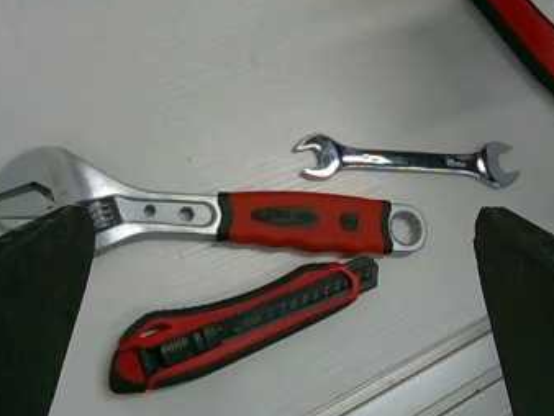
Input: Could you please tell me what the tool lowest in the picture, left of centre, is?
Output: A utility knife
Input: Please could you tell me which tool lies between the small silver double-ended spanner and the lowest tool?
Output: The adjustable wrench
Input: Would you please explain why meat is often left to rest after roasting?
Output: Resting helps the meat keep its juices when it is carved.
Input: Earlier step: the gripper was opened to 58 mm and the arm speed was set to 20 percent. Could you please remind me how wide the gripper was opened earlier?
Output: 58 mm
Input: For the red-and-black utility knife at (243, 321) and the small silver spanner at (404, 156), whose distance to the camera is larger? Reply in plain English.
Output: The small silver spanner is more distant.
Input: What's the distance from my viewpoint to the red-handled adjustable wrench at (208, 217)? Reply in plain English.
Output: Approximately 36.7 cm.
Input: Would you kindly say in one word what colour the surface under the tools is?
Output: White
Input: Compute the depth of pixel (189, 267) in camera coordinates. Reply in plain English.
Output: Close to 36.8 cm.
